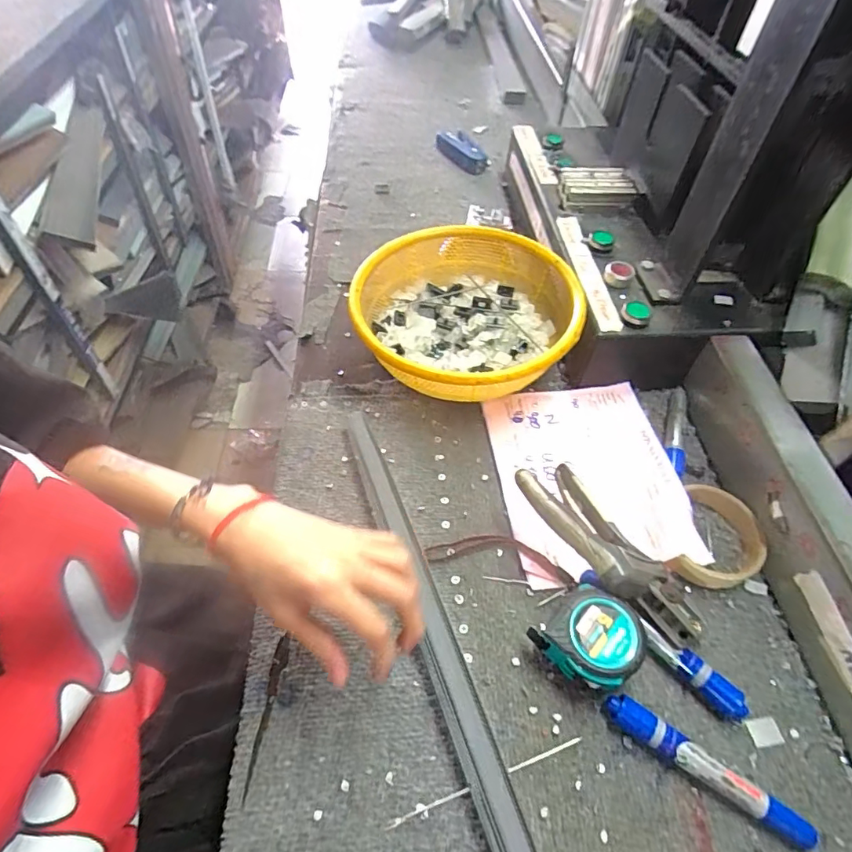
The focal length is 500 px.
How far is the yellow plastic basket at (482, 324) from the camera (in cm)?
54.2
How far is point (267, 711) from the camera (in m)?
0.34
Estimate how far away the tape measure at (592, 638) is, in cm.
36.9
